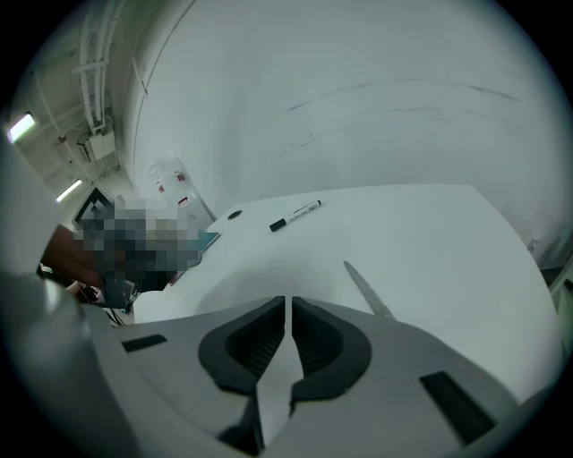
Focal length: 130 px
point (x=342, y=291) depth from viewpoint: 6 inches
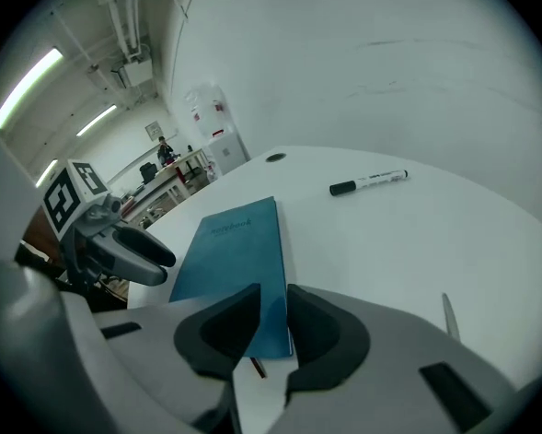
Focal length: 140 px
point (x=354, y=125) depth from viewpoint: 16 inches
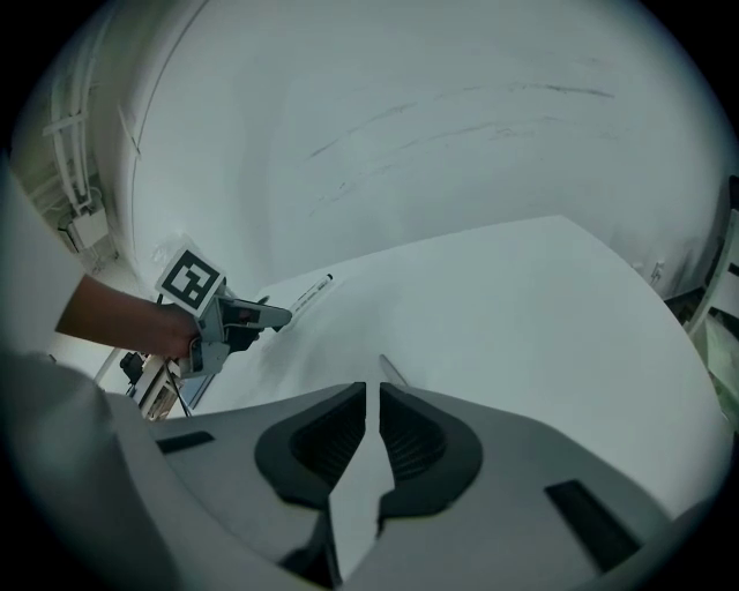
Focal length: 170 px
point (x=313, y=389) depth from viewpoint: 7 inches
